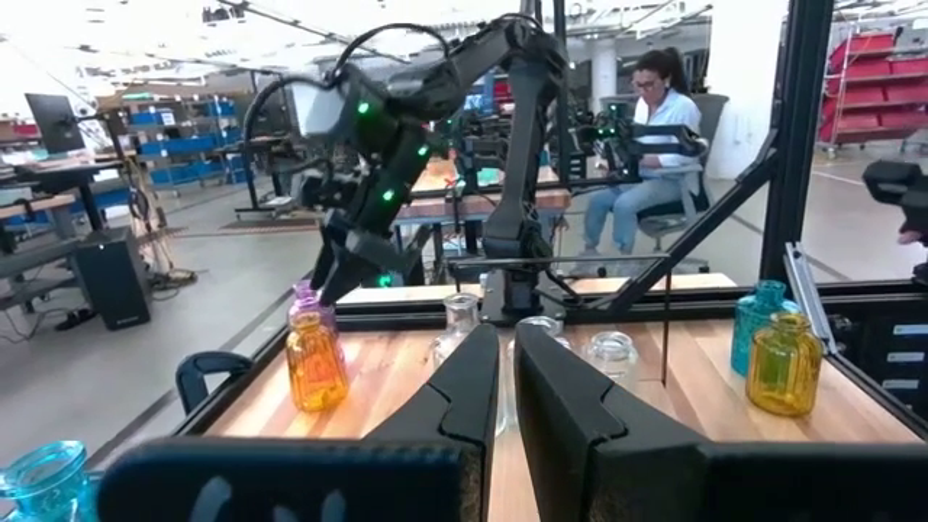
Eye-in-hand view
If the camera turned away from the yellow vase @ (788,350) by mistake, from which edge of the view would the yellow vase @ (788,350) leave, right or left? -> right
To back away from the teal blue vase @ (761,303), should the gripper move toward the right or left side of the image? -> left
